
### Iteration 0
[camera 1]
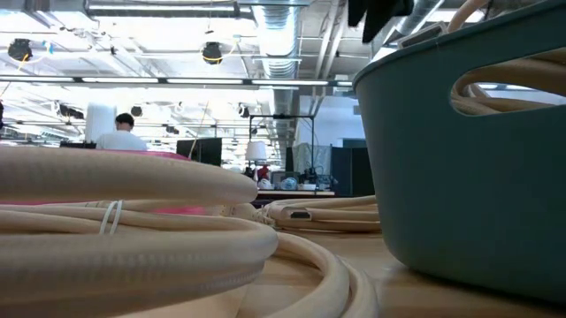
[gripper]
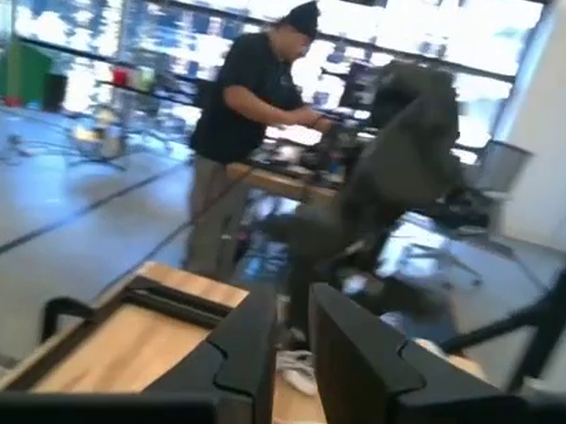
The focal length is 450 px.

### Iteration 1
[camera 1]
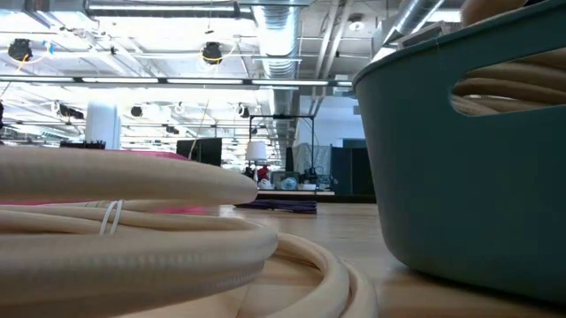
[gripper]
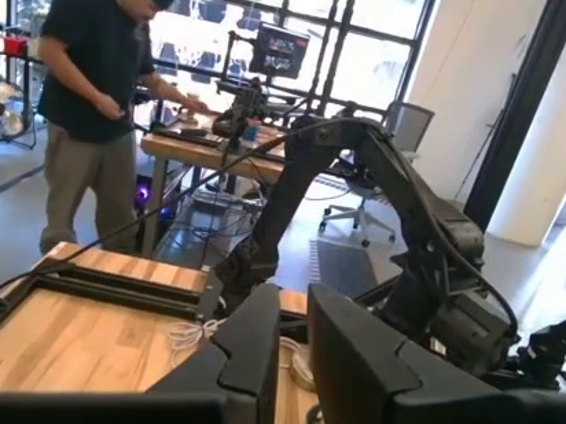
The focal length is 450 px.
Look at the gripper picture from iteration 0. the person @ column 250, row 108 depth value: 1.8 meters
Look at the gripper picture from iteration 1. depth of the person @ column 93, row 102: 1.6 meters
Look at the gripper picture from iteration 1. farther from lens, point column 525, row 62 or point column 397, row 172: point column 525, row 62
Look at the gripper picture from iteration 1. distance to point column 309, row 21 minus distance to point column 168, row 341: 3.3 meters
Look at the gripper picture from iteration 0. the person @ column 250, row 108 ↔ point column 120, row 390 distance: 1.4 meters
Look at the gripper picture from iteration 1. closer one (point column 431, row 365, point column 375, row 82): point column 431, row 365
